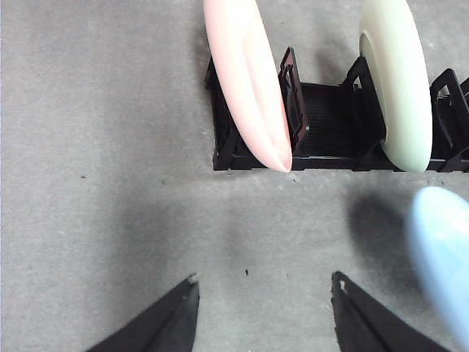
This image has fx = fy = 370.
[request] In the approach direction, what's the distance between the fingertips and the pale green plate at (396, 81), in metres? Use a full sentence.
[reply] Only counting the approach direction, the pale green plate at (396, 81) is forward of the fingertip plane by 0.227 m.
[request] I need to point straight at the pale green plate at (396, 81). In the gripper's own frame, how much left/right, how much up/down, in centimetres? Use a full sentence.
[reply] It's 11.1 cm right and 5.1 cm up in the gripper's frame.
